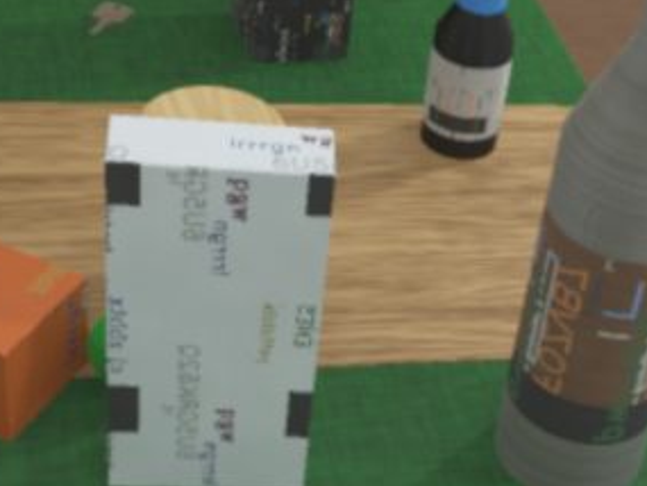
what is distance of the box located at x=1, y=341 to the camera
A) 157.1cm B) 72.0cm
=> B) 72.0cm
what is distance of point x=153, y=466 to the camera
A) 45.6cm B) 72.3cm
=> B) 72.3cm
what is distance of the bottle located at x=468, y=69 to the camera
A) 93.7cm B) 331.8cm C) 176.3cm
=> A) 93.7cm
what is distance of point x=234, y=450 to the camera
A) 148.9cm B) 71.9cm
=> B) 71.9cm
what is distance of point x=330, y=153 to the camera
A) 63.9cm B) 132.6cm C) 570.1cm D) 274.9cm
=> A) 63.9cm
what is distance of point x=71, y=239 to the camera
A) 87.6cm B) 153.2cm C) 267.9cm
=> A) 87.6cm
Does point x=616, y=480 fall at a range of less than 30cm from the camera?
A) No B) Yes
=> A) No
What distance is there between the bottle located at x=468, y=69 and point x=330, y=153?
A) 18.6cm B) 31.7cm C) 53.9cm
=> B) 31.7cm
